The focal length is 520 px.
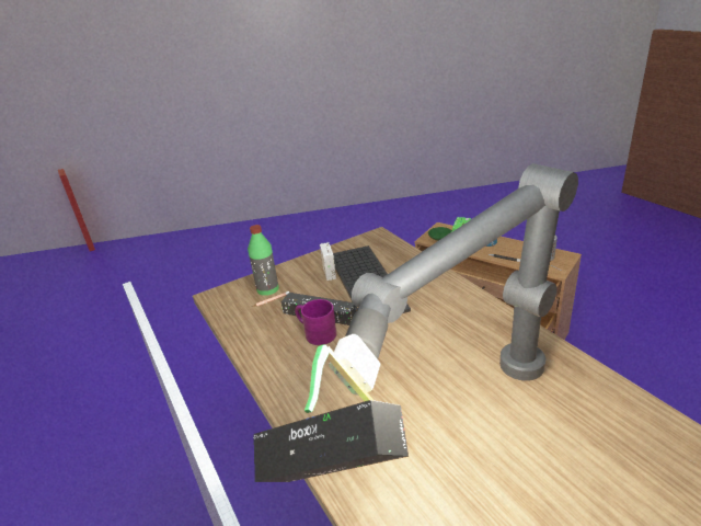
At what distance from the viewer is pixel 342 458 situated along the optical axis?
632 mm

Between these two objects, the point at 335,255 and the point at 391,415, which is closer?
the point at 391,415

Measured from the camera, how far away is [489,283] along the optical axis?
2.22 metres

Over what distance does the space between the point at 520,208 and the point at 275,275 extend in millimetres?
754

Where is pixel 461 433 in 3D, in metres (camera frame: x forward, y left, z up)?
(0.989, -0.212, -0.325)

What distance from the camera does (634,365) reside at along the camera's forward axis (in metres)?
2.31

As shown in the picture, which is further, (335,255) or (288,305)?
(335,255)

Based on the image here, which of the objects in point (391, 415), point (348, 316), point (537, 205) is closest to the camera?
point (391, 415)

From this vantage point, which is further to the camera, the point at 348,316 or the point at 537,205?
the point at 348,316

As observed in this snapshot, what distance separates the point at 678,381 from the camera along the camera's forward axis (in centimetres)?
220.3

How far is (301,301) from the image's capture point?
134.3 cm

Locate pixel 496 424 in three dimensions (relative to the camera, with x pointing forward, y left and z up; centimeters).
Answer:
(99.9, -28.2, -31.1)

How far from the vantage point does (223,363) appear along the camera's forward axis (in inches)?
100.98

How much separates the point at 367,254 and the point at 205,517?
1133mm

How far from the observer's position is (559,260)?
228.5cm

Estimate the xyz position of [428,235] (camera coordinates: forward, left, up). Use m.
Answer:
(2.528, -0.382, 0.136)

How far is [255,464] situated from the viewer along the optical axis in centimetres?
71.8

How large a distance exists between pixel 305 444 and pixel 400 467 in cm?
32.9

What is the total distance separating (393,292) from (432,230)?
170.7 cm

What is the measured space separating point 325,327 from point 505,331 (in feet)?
1.40

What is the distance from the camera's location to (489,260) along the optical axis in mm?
2337

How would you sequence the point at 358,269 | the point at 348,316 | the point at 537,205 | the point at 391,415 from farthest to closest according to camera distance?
the point at 358,269, the point at 348,316, the point at 537,205, the point at 391,415

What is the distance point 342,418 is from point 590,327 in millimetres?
2252
